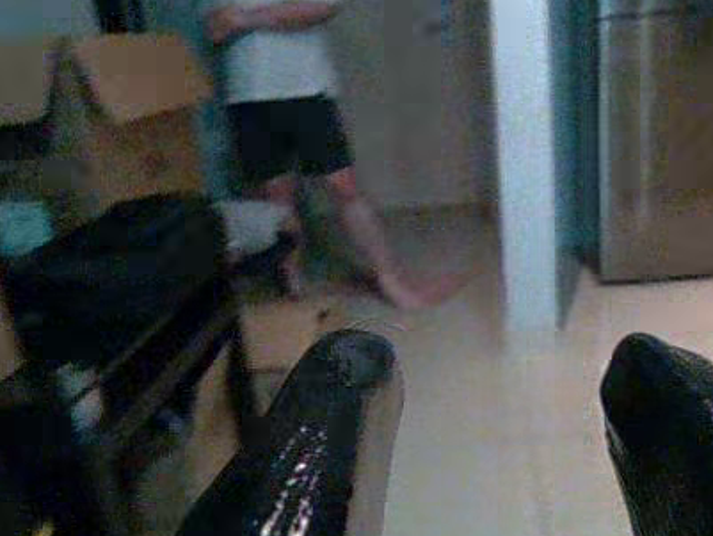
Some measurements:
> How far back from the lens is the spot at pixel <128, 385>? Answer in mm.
about 943 mm
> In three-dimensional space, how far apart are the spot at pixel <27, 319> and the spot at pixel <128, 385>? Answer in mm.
about 163 mm
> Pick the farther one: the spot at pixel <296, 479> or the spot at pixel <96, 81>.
the spot at pixel <96, 81>
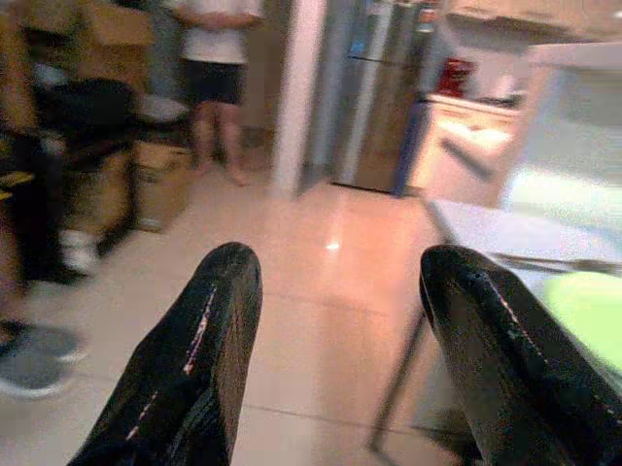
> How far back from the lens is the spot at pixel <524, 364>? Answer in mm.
about 61 mm
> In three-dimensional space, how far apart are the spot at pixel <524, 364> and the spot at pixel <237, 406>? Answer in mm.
about 51 mm
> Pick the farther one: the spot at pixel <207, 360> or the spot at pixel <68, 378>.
the spot at pixel <68, 378>
